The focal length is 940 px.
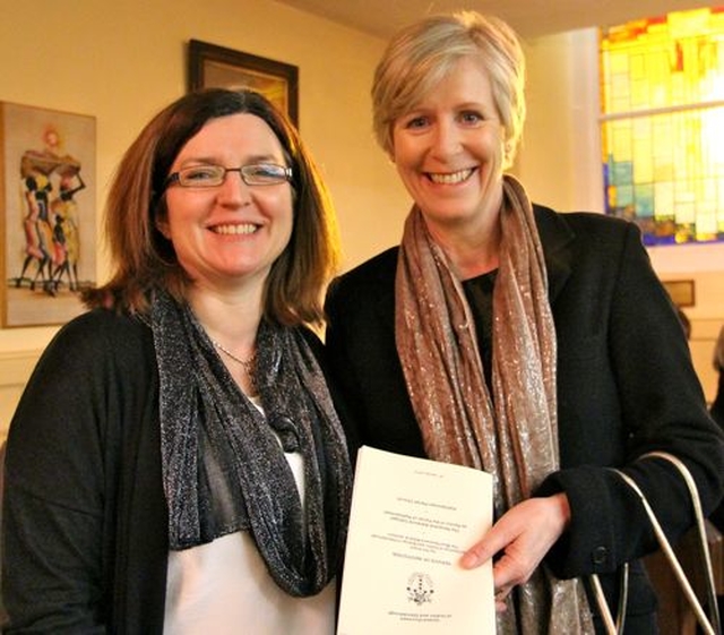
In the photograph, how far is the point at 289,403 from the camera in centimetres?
152

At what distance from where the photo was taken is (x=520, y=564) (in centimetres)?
127

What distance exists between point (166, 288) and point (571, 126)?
14.5 feet

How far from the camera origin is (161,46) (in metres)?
3.69

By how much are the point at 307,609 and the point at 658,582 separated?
1.27 metres

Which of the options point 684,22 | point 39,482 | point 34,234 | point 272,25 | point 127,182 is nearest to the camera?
point 39,482

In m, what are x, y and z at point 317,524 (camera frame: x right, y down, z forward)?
(-0.07, 0.32, 1.44)

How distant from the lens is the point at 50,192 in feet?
10.7

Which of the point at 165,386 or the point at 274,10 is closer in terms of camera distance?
the point at 165,386

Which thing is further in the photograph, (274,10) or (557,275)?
(274,10)

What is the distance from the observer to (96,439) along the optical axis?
4.28ft

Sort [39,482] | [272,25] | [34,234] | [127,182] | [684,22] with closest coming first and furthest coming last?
1. [39,482]
2. [127,182]
3. [34,234]
4. [272,25]
5. [684,22]

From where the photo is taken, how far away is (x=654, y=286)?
1.51 metres

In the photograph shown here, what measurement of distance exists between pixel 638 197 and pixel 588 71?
0.81 metres

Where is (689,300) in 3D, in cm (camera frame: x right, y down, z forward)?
(178, -9, 510)

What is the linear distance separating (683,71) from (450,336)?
432 cm

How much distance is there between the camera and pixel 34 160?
3.22 metres

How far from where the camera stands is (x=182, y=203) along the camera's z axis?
1.46 meters

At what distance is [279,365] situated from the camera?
158cm

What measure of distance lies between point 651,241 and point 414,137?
13.4 feet

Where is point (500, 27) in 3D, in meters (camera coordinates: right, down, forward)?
(0.23, -0.49, 1.59)

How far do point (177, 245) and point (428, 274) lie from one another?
0.43 m

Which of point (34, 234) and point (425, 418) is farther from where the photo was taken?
point (34, 234)
